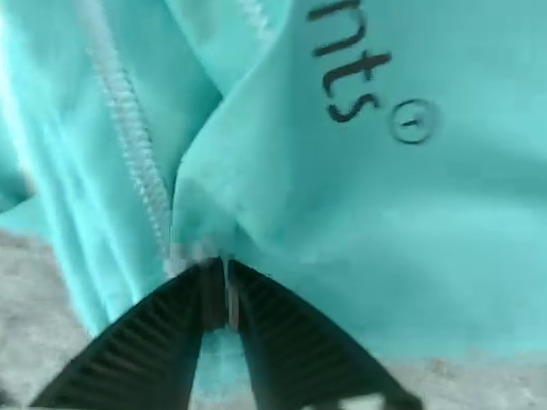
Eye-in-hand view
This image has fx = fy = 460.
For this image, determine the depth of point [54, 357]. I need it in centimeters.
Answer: Looks like 17.2 centimeters.
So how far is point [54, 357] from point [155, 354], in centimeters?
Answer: ~10.2 centimeters
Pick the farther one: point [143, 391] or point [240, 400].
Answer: Point [240, 400] is more distant.
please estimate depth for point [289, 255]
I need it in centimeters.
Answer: 13.6 centimeters, roughly.
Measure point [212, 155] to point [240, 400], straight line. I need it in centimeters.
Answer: Just about 11.9 centimeters.
